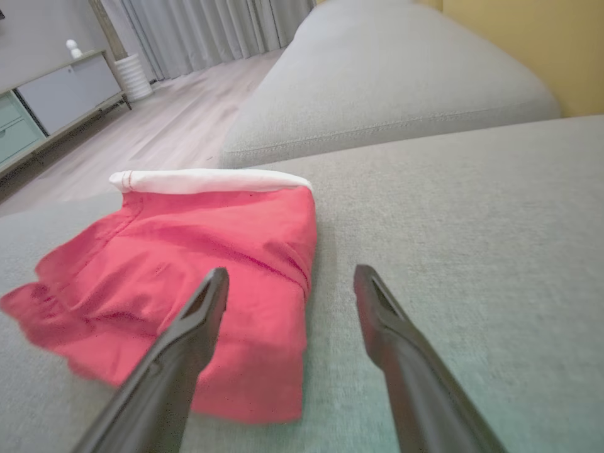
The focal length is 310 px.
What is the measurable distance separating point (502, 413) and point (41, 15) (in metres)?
3.521

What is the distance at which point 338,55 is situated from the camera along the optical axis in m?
0.736

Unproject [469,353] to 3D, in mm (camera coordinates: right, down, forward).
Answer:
(78, 59, 143)

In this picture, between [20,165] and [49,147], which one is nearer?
[20,165]

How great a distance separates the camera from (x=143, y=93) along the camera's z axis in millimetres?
2989

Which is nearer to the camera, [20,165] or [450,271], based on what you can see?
[450,271]

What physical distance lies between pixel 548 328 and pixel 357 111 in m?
0.427

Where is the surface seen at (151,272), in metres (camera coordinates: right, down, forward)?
(-0.073, 0.022, 0.146)

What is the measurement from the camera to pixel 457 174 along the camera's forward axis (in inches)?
10.20

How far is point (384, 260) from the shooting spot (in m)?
0.197

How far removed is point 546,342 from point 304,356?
0.113m

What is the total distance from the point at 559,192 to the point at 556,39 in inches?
17.27

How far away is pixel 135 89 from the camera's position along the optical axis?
2934 mm

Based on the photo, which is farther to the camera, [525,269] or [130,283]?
[525,269]

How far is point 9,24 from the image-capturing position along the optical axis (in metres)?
2.107

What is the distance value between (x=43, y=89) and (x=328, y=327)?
2650mm

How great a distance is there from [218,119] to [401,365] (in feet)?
6.588

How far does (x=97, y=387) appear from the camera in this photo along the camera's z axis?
6.56 inches

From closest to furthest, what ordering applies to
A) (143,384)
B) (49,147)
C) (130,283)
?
1. (143,384)
2. (130,283)
3. (49,147)

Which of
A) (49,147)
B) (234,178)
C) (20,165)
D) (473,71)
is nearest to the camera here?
(234,178)

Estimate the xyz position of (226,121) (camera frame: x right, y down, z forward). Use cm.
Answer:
(-43.8, -60.1, 181.5)

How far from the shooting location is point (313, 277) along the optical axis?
0.197m

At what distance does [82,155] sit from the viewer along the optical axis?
2.020 metres
